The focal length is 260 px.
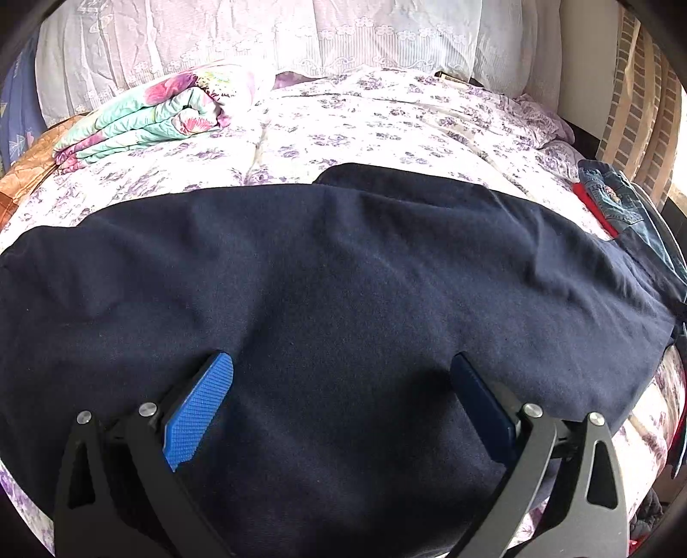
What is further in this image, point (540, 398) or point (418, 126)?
point (418, 126)

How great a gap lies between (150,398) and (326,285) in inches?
3.80

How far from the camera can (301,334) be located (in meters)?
0.112

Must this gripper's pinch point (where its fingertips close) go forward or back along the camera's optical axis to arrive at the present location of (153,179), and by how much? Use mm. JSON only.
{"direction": "forward", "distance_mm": 78}

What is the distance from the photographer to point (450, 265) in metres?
0.138

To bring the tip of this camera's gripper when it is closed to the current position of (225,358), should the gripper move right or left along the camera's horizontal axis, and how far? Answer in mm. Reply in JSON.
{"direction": "left", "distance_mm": 46}

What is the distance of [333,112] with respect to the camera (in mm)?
485

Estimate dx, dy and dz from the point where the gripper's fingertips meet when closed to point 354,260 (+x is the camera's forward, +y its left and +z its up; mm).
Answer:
(1, -7, 46)

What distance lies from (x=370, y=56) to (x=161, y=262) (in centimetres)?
77.3

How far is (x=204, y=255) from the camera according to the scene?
12.0cm

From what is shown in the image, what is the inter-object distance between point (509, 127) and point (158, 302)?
829mm

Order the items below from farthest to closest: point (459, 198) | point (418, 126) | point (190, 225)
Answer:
point (418, 126) → point (459, 198) → point (190, 225)

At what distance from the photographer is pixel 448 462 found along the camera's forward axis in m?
0.082

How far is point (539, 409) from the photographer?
6.0cm

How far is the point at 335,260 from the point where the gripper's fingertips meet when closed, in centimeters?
4.6

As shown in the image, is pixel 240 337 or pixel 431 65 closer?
pixel 240 337

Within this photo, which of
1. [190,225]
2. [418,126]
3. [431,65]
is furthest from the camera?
[431,65]

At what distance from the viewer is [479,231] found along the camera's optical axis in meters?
0.142

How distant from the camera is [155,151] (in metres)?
0.277

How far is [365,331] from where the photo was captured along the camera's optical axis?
11.4cm

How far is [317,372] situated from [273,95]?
69.8 cm

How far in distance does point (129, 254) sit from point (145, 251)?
1.1cm

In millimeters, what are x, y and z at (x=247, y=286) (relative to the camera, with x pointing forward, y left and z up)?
(119, 44, -1)

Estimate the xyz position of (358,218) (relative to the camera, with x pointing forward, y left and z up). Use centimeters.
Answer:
(14.6, -1.0, 3.7)

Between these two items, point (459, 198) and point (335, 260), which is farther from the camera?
point (459, 198)

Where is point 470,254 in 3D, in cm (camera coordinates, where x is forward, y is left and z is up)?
(14.0, -7.5, 1.7)

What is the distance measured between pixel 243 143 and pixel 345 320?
0.947 feet
